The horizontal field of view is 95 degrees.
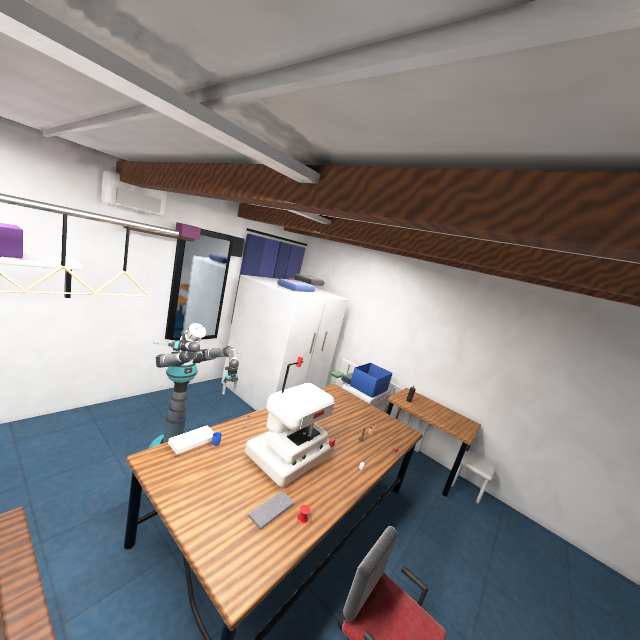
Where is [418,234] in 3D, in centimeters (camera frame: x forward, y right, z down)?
(243.9, 82.3, -71.5)

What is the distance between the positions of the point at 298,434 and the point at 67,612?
1606 mm

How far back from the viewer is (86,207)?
2776 mm

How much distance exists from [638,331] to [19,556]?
4635 millimetres

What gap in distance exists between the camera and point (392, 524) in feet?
9.110

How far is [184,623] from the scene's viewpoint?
174.5 centimetres

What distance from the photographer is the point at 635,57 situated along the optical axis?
45.8cm

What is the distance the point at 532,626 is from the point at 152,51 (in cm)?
392.3

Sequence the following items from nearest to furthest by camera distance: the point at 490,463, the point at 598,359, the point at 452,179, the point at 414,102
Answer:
the point at 414,102
the point at 452,179
the point at 598,359
the point at 490,463

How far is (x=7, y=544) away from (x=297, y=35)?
2208 millimetres

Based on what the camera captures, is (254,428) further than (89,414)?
No

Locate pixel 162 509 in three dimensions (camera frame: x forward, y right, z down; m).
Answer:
(1.616, -0.872, 1.049)

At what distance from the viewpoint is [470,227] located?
0.936 metres

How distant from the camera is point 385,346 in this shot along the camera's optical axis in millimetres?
4326

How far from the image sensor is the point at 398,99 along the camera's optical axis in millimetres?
728

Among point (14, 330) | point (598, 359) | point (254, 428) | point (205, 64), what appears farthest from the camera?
point (598, 359)

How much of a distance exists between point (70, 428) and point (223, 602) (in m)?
2.703

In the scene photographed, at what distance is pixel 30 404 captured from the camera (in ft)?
9.648

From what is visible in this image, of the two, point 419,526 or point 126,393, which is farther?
point 126,393

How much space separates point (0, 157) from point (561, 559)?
6.092 meters

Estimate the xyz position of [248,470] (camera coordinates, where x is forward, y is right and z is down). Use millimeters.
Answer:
(2026, -496, 1045)

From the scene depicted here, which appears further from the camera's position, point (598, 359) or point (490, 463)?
point (490, 463)

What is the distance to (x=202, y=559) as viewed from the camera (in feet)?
4.667
